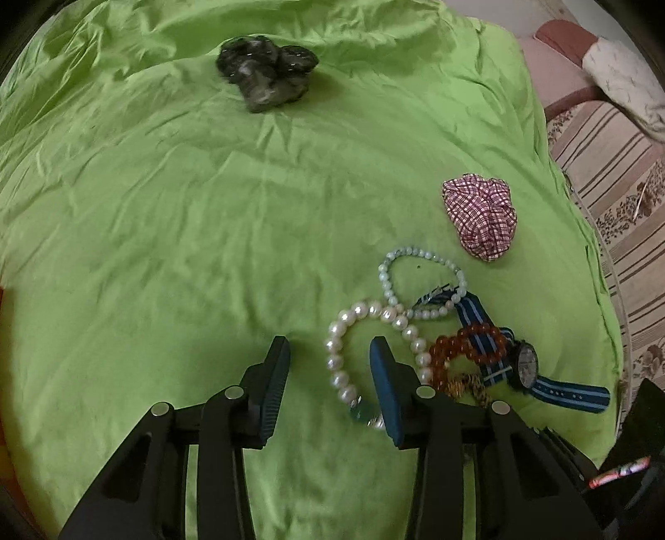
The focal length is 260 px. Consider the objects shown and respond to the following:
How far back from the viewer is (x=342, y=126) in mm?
200

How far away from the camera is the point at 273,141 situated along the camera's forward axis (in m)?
0.166

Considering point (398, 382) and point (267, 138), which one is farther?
point (267, 138)

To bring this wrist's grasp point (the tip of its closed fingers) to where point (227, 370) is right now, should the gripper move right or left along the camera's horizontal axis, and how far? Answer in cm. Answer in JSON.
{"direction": "left", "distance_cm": 4.5}

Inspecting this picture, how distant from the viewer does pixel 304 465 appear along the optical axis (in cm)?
9.4

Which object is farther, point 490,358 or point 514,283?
point 514,283

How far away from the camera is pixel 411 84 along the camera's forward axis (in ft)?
0.841

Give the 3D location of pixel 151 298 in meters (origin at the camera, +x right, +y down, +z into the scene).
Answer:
(-0.086, 0.010, 0.101)

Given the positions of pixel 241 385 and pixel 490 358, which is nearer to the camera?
pixel 241 385

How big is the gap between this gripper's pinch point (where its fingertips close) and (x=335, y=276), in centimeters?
3.7

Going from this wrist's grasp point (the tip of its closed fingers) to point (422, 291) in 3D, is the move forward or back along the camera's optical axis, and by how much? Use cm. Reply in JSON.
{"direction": "forward", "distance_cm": 2.3}

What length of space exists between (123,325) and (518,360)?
0.251 m

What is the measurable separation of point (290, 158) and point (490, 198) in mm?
165

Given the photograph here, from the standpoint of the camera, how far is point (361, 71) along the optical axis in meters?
0.240

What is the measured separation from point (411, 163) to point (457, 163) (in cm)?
7.6

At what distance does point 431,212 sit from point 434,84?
235 millimetres

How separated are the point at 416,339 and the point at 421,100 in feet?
0.969

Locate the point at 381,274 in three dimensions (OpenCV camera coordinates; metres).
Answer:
(0.030, -0.002, 0.149)

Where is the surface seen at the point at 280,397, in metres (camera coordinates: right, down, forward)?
(-0.020, 0.048, 0.093)

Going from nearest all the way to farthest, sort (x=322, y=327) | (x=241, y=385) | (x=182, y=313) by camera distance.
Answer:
1. (x=241, y=385)
2. (x=182, y=313)
3. (x=322, y=327)

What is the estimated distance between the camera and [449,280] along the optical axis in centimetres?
16.4

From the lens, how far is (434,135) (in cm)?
24.7

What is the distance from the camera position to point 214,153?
0.478 feet

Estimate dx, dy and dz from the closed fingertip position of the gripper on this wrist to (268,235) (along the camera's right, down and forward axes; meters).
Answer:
(-0.033, -0.057, 0.004)

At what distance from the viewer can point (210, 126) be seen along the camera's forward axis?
0.157 metres

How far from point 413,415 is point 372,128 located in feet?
0.781

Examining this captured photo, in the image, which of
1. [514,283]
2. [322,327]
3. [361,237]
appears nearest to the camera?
[322,327]
